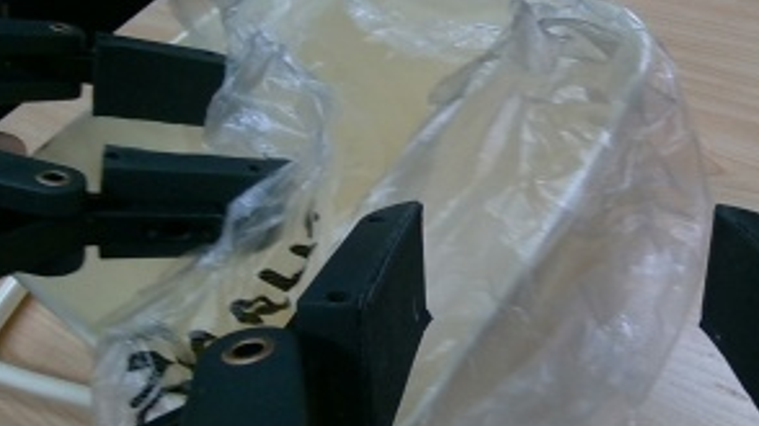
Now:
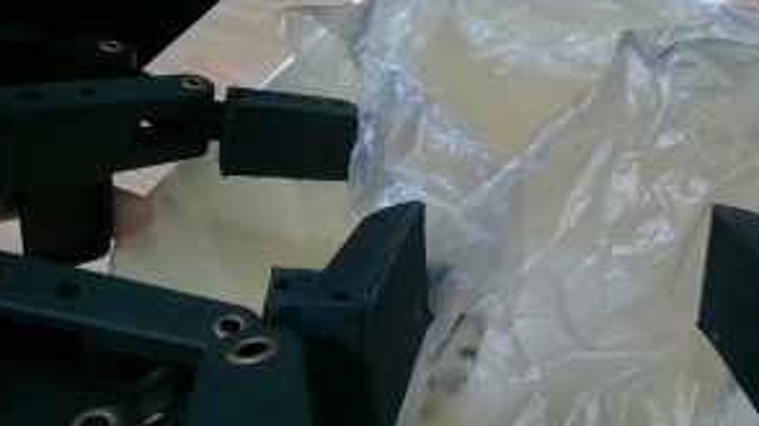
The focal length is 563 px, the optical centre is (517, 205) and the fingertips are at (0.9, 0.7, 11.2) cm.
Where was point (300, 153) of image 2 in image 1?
[168, 97]
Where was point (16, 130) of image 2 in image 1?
out of view
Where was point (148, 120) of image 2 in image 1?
[11, 59]
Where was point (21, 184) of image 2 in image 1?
out of view
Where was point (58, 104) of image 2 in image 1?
out of view
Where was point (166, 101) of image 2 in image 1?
[26, 39]
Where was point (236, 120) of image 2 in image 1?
[103, 61]
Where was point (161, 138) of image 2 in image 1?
[28, 77]
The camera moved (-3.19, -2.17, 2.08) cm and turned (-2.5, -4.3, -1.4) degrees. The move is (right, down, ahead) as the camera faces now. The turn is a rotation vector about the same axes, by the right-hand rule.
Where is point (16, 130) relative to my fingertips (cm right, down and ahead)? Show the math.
Match in image 1: out of view, so can't triangulate
Depth: about 10.8 cm
Right of the camera = (x - centre x) * depth / focal length = (16 - 517) * 10.8 / 563 = -9.6 cm
Down from the camera = (y - centre y) * depth / focal length = (130 - 205) * 10.8 / 563 = -1.4 cm
From the fingertips = (right, down, depth) - fingertips = (-9.6, -1.4, 10.8) - (0.9, 0.7, 11.2) = (-10.5, -2.1, -0.4) cm
Would closing now pinch that exact spot? no
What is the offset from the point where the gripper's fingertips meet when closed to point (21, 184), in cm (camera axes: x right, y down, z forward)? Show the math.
Match in image 1: out of view, so can't triangulate
Depth: about 11.4 cm
Right of the camera: about -10.2 cm
Down from the camera: about -0.4 cm
From the fingertips = (right, down, depth) - fingertips = (-10.2, -0.4, 11.4) - (0.9, 0.7, 11.2) = (-11.1, -1.1, 0.2) cm
Would closing now pinch that exact spot? no
